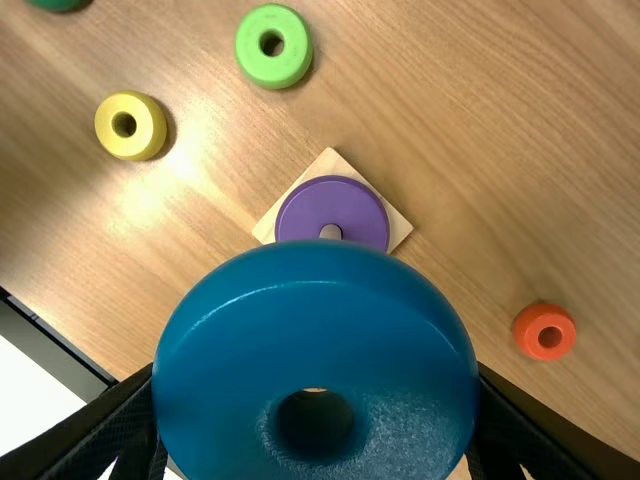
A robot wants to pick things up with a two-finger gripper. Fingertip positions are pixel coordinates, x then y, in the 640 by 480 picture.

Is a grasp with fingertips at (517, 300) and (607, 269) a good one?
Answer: No

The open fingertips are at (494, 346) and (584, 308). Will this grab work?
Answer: Yes

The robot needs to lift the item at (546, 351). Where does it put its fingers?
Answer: [[509, 356], [569, 295]]

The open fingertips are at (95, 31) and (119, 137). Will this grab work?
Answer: No

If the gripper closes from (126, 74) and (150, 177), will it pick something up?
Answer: Yes

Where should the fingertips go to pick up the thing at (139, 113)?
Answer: [[132, 173], [140, 77]]

